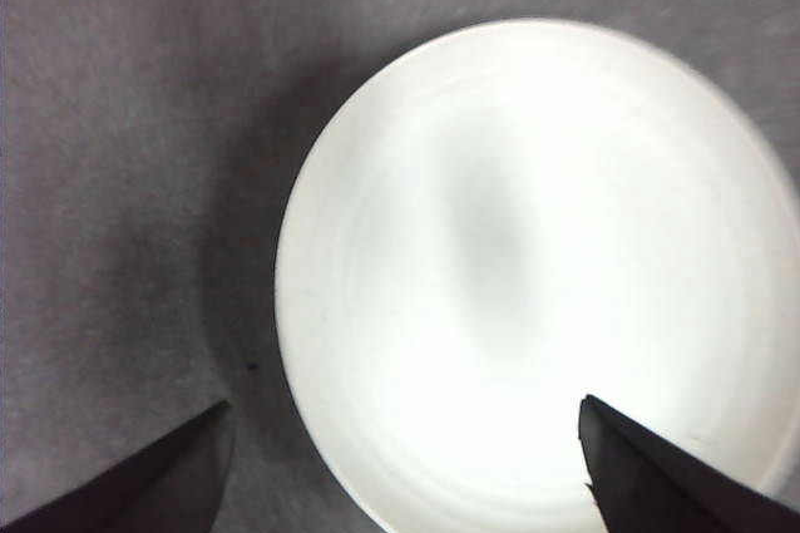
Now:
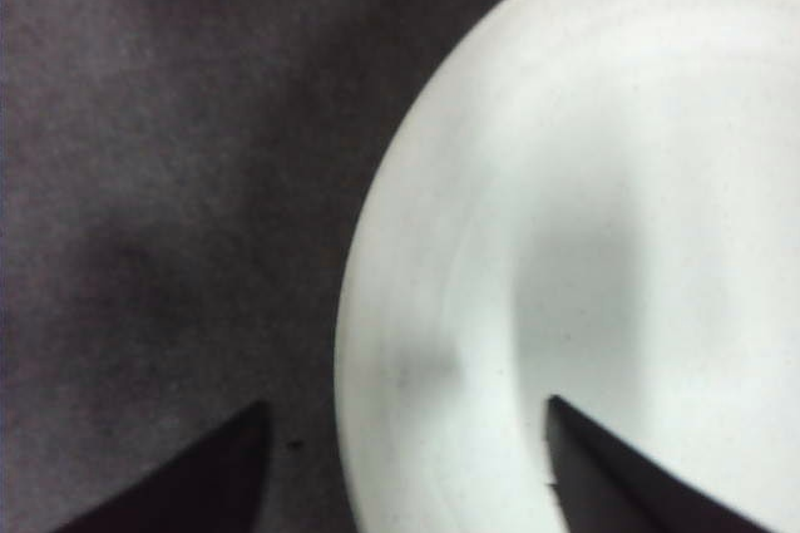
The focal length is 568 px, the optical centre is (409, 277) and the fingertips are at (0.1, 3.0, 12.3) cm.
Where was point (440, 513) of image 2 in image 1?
[353, 402]
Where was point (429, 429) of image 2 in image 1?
[345, 348]
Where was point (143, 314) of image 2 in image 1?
[146, 281]
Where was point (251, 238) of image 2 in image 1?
[218, 229]
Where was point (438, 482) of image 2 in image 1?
[351, 383]
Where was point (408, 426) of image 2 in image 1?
[329, 346]
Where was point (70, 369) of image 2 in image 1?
[96, 319]
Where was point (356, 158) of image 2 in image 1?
[287, 175]
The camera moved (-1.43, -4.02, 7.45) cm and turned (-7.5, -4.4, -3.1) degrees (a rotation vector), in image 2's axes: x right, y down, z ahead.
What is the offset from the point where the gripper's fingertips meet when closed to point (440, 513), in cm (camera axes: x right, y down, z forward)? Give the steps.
Match in image 1: (353, 402)
Lens distortion: small
Corrected for the turn = (353, 402) rotated by (7.5, 4.4, 3.1) degrees = (393, 323)
Shift in y = 323 - 513 = -190 px
Pixels from centre = 323 - 277 = 46 px
Depth = (focal length * move down - pixels from centre * move ahead) / shift = (568 * (-4.02) - 46 * 7.45) / (-190) = (-2283.36 - 342.7) / (-190) = -2626.06 / (-190) = 13.8 cm
Right of the camera = (x - centre x) * depth / focal length = (440 - 409) * 13.8 / 568 = 0.8 cm
Down from the camera = (y - centre y) * depth / focal length = (513 - 277) * 13.8 / 568 = 5.7 cm
Offset = (right, down, depth) - fingertips = (0.8, 5.7, 13.8) - (0.1, 3.0, 12.3) = (0.7, 2.7, 1.5) cm
Between the fingers? no
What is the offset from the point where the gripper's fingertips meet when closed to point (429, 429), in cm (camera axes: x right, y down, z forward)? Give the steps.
Match in image 1: (345, 348)
Lens distortion: small
Corrected for the turn = (345, 348) rotated by (7.5, 4.4, 3.1) degrees = (388, 271)
Shift in y = 271 - 429 = -158 px
Pixels from centre = 271 - 277 = -6 px
Depth = (focal length * move down - pixels from centre * move ahead) / shift = (568 * (-4.02) - (-6) * 7.45) / (-158) = (-2283.36 - (-44.7)) / (-158) = -2238.66 / (-158) = 14.2 cm
Right of the camera = (x - centre x) * depth / focal length = (429 - 409) * 14.2 / 568 = 0.5 cm
Down from the camera = (y - centre y) * depth / focal length = (429 - 277) * 14.2 / 568 = 3.8 cm
Offset = (right, down, depth) - fingertips = (0.5, 3.8, 14.2) - (0.1, 3.0, 12.3) = (0.4, 0.8, 1.9) cm
Between the fingers? maybe
